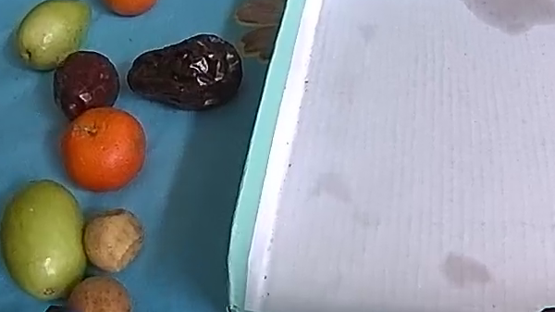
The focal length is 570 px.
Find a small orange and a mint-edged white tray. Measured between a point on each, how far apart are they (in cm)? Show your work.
Small orange: pixel (103, 148), depth ~ 23.0 cm
Mint-edged white tray: pixel (499, 123), depth ~ 24.2 cm
Gap in the image plane ~ 17.2 cm
Depth gap = 24.2 - 23.0 = 1.2 cm
Distance = sqrt(gap in the image plane**2 + depth gap**2) = sqrt(17.2**2 + 1.2**2) = 17.2 cm
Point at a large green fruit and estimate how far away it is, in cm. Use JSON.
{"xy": [41, 236], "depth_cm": 20.4}
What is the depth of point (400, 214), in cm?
22.1
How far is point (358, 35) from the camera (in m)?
0.285
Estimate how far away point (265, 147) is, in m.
0.218
